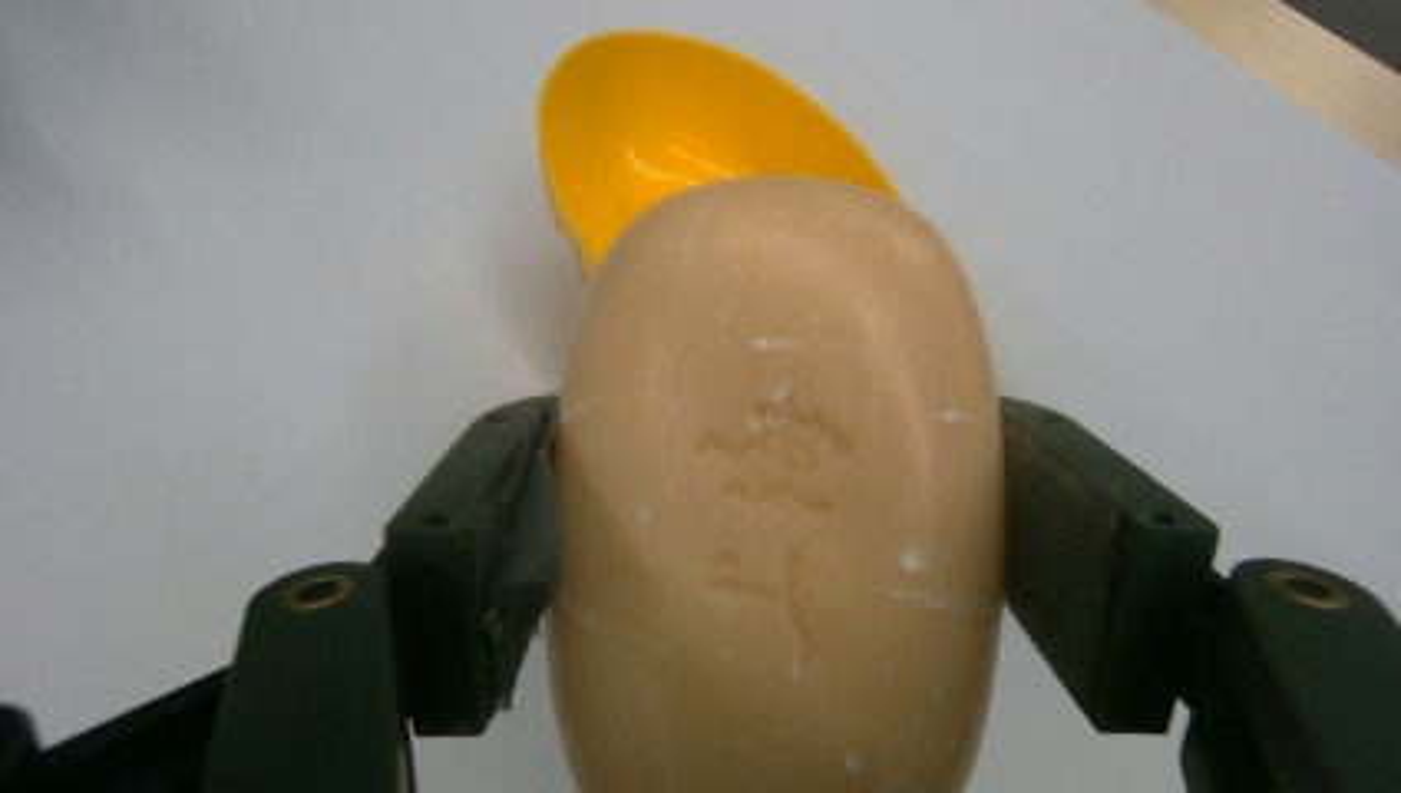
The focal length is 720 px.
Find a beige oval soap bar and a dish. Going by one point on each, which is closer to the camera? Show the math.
Beige oval soap bar: at (788, 497), depth ≈ 7.9 cm
Dish: at (695, 140), depth ≈ 21.9 cm
Compare the depths: 7.9 < 21.9
Answer: beige oval soap bar
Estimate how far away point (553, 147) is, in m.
0.192
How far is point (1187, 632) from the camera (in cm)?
6.8
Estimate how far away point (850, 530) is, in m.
0.078
